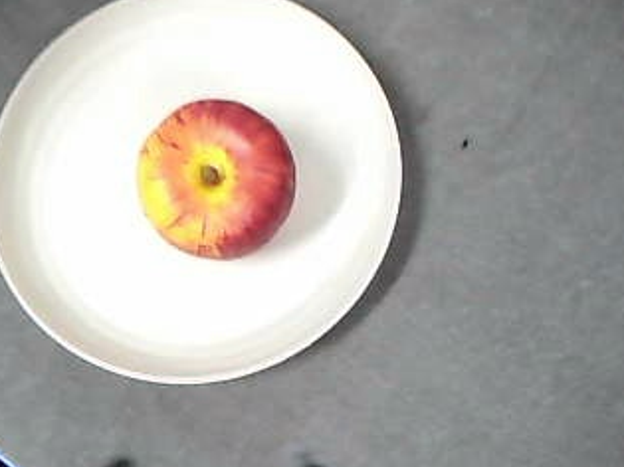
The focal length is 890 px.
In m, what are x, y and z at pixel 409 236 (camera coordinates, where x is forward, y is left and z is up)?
(0.438, -0.047, -0.002)

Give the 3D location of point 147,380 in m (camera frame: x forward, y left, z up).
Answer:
(0.403, 0.076, -0.068)

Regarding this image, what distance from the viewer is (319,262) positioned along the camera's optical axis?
42.6 centimetres

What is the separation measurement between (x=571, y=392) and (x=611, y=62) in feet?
0.54

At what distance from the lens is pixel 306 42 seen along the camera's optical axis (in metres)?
0.45

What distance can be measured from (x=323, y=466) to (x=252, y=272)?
9.7 cm

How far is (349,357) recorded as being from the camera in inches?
16.57

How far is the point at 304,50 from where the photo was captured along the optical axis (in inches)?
17.83

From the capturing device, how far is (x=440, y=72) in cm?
46.3

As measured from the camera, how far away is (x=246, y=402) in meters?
0.42

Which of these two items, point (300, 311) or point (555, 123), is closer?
point (300, 311)

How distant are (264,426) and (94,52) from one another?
20.7cm

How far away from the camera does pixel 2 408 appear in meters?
0.42

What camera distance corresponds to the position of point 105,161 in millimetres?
448

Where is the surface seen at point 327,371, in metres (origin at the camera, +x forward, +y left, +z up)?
(0.419, -0.008, -0.065)

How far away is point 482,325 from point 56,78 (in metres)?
0.24

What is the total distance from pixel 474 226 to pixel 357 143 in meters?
0.07

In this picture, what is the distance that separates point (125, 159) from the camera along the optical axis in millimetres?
449

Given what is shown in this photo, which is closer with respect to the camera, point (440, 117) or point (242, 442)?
point (242, 442)

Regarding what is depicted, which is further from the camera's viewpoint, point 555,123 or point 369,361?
point 555,123

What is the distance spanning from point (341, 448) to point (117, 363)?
0.11m
